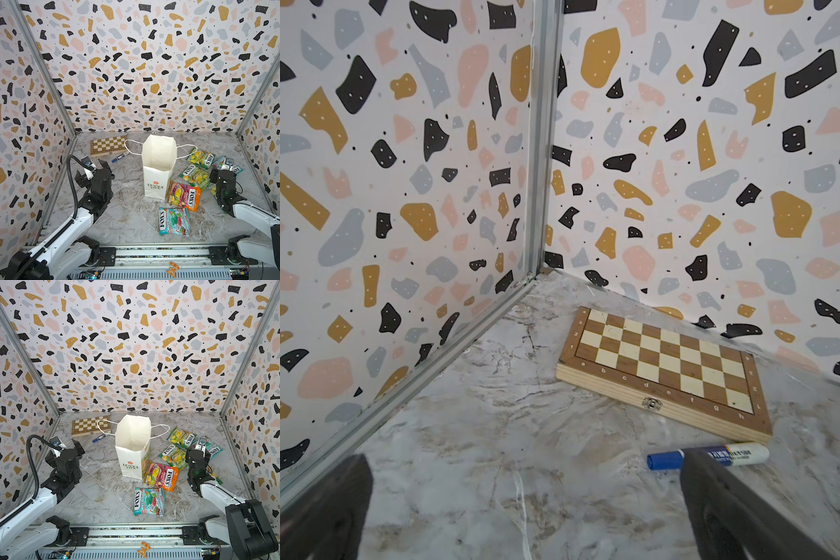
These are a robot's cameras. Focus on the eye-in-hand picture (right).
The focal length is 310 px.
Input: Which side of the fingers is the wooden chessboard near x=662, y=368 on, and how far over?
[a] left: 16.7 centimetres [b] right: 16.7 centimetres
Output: b
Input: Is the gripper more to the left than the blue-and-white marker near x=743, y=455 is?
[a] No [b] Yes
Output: b
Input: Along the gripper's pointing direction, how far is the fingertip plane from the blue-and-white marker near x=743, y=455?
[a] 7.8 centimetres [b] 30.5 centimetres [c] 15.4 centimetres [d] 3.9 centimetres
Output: c
